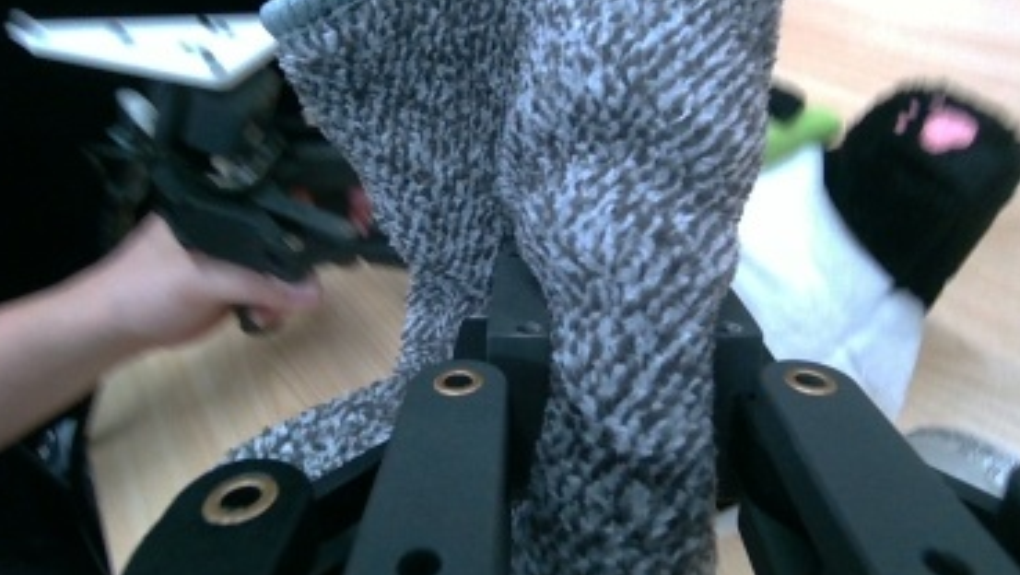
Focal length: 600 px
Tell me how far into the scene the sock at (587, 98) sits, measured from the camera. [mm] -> 76
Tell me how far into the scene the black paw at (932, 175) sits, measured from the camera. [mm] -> 167
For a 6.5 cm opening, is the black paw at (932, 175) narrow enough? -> Yes.
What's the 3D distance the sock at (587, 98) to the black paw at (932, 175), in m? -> 0.137
